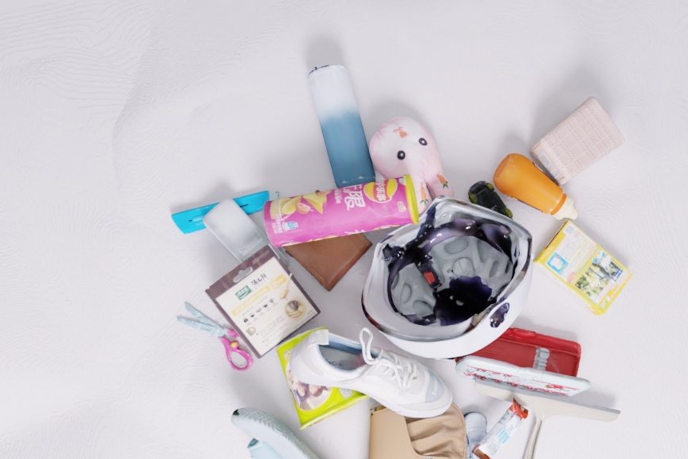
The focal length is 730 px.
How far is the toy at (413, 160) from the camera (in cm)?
111.9
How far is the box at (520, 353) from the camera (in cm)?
111.4
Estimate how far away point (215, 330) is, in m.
1.071
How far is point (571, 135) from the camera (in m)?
1.114
